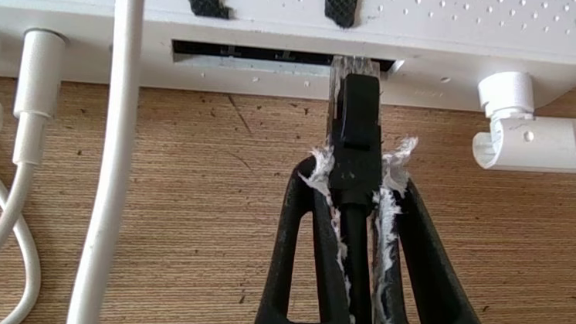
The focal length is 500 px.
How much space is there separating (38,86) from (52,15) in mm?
15

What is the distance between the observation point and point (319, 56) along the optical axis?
12.7 cm

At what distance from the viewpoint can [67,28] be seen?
0.357 feet

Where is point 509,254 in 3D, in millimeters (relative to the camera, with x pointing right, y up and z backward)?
(64, -26, -140)

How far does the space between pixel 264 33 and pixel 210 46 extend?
0.017 meters

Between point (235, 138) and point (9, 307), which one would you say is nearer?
point (9, 307)

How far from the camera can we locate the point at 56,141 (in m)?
0.127

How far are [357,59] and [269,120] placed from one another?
0.100 feet

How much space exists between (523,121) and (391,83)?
35 mm

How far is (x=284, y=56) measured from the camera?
12.5cm

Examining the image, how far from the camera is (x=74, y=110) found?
130mm

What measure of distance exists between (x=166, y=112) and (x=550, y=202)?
0.115 m

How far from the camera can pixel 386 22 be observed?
4.61 inches

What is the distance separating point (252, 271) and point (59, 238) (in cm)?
4.7

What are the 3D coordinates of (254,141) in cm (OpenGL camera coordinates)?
(-0.9, 0.5, -13.5)

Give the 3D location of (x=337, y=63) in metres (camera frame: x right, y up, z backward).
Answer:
(0.012, 0.024, -0.122)

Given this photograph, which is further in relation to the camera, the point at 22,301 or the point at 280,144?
the point at 280,144

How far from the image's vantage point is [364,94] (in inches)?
4.37

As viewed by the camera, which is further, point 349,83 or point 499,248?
point 499,248

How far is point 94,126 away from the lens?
5.11 inches

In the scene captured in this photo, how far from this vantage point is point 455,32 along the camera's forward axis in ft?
0.395
